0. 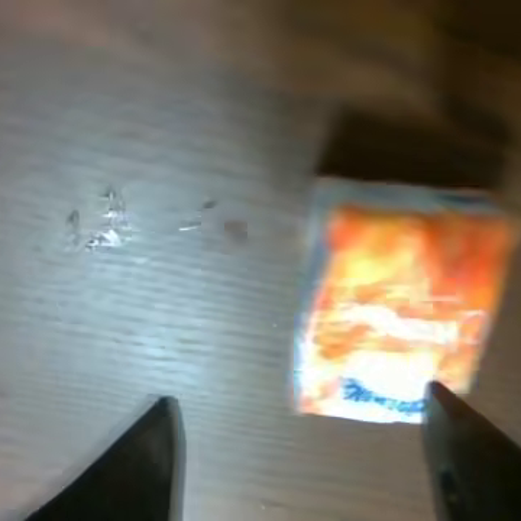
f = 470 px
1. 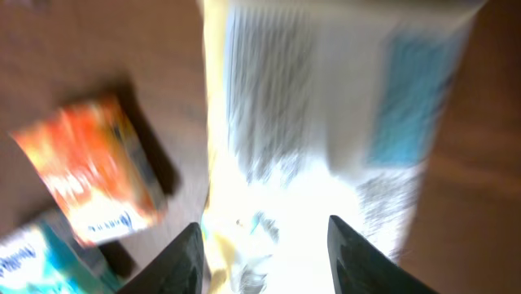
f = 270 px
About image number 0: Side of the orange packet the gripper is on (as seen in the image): left
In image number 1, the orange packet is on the left.
